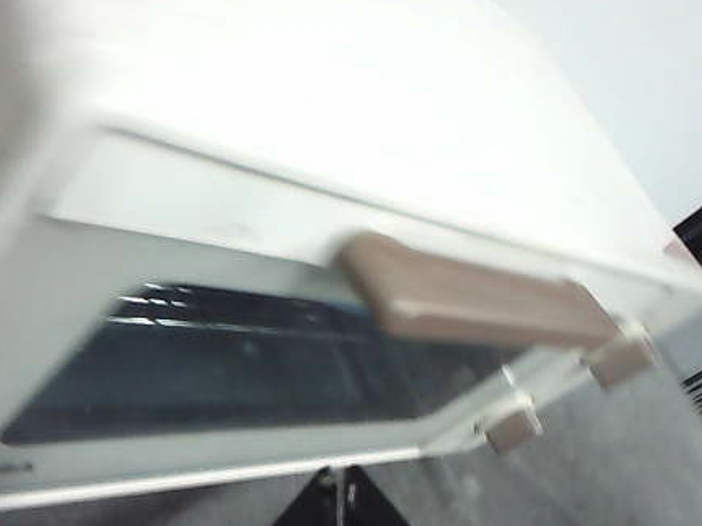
> displacement to the steamer at <297, 134>, fingertip origin, gripper axes
Options: 1.0 cm to the left; 5.2 cm up; 5.4 cm forward | 1.0 cm to the left; 5.2 cm down; 5.4 cm forward
1.0 cm to the left; 5.2 cm up; 5.4 cm forward
